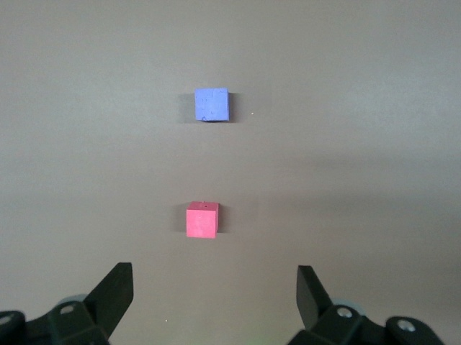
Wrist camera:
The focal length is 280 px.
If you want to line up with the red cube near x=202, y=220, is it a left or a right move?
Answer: left
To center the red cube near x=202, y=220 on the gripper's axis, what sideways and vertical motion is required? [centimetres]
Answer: 5.1 left and 6.4 down
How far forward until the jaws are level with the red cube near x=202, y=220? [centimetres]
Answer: 39.9
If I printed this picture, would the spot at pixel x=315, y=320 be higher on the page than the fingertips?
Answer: no
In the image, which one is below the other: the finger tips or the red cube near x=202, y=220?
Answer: the finger tips
